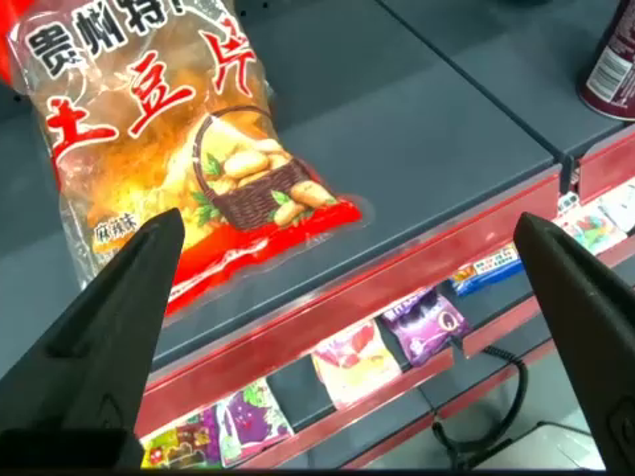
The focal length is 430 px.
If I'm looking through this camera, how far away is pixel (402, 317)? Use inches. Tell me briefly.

Pixel (402, 317) appears at a camera distance of 26.6 in.

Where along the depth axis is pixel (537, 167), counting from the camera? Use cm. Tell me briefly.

Relative to the camera, pixel (537, 167) sits at a depth of 32.0 cm.

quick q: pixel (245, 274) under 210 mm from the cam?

No

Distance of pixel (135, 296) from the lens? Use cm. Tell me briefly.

Seen from the camera, pixel (135, 296) lies at a depth of 9.6 cm.

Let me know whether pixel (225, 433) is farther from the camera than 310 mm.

Yes

